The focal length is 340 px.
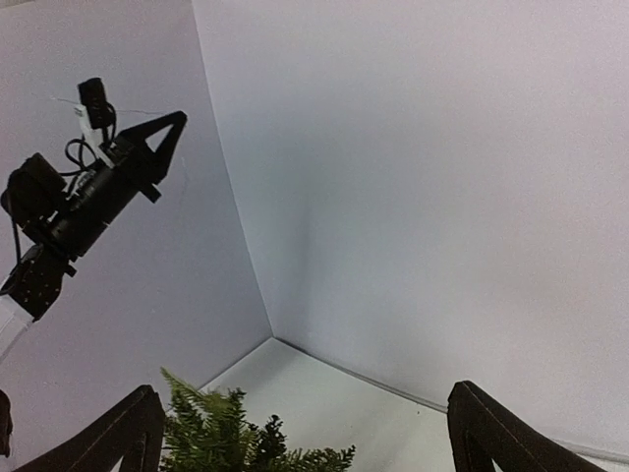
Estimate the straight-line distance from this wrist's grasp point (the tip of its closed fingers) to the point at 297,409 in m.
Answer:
0.687

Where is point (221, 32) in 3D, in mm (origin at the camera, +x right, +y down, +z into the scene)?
(-184, -435, 617)

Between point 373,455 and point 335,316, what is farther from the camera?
point 335,316

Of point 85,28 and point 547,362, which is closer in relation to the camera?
point 547,362

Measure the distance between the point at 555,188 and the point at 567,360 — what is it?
283 mm

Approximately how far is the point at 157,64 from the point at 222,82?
152mm

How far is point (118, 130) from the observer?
0.585 metres

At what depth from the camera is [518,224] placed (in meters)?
0.400

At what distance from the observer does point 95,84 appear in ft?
0.869

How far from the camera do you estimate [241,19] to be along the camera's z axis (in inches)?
22.42

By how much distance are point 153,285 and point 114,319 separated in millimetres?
117

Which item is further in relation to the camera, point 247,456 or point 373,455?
point 373,455

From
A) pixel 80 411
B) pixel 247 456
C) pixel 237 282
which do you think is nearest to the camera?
pixel 247 456

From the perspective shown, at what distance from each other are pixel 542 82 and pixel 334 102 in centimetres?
32.1

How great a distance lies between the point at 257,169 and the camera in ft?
2.358

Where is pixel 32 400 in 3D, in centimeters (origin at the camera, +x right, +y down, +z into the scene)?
(-56.7, 33.8, 47.9)

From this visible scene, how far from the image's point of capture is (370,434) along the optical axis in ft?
1.945

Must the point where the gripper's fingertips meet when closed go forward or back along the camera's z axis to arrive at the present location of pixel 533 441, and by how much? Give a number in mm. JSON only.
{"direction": "back", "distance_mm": 38}

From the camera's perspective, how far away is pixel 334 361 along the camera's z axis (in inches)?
32.33

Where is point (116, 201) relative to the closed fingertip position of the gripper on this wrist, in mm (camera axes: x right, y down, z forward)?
(-206, -91, 232)

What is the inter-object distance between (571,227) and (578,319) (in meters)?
0.144

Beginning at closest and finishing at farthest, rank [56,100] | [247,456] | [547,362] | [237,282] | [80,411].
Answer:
[247,456]
[547,362]
[56,100]
[80,411]
[237,282]

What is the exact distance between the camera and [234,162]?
765 millimetres

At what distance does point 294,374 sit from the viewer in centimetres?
80.0

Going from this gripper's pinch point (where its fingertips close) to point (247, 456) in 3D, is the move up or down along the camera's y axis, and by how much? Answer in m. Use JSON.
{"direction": "down", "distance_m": 0.155}

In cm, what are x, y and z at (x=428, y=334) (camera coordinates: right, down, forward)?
(22.5, 18.2, 58.4)

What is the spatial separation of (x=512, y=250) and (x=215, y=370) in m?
0.758
